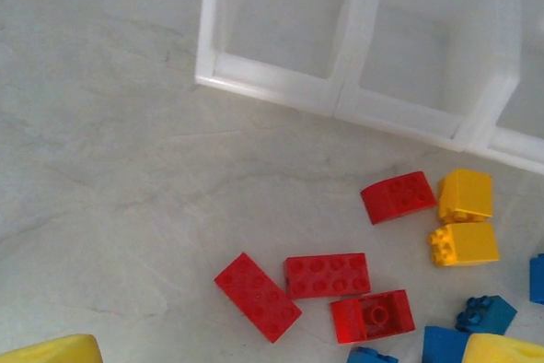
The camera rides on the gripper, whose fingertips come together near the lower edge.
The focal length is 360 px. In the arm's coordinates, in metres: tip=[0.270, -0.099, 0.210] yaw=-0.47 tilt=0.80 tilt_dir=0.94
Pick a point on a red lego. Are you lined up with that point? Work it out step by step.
Red lego: pixel (244, 283)
Going straight down, the gripper lands at: (239, 347)
Gap right in the picture ~ 0.002 m
Gap up in the picture ~ 0.045 m
Picture right, in the arm's axes = (cos(yaw), sin(yaw)) = (cos(-0.47), sin(-0.47)) = (0.892, -0.453)
Picture up, in the arm's axes = (-sin(yaw), cos(yaw)) = (0.453, 0.892)
Move = gap right * picture right + gap up * picture up = 0.002 * (0.892, -0.453) + 0.045 * (0.453, 0.892) = (0.022, 0.039) m
Target = tip + move = (0.270, -0.099) + (0.022, 0.039) = (0.292, -0.060) m
Length of the move = sqrt(0.022**2 + 0.039**2) = 0.045 m
Lined up (within 0.02 m)? 0.045 >= 0.02, so no
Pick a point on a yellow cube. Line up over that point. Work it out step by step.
Yellow cube: pixel (465, 243)
Going straight down, the gripper lands at: (239, 347)
Gap right in the picture ~ 0.175 m
Gap up in the picture ~ 0.077 m
Picture right, in the arm's axes = (cos(yaw), sin(yaw)) = (cos(-0.47), sin(-0.47)) = (0.892, -0.453)
Picture up, in the arm's axes = (-sin(yaw), cos(yaw)) = (0.453, 0.892)
Move = gap right * picture right + gap up * picture up = 0.175 * (0.892, -0.453) + 0.077 * (0.453, 0.892) = (0.191, -0.011) m
Target = tip + move = (0.270, -0.099) + (0.191, -0.011) = (0.461, -0.110) m
Length of the move = sqrt(0.191**2 + (-0.011)**2) = 0.191 m
Lined up already (within 0.02 m)? 0.191 >= 0.02, so no
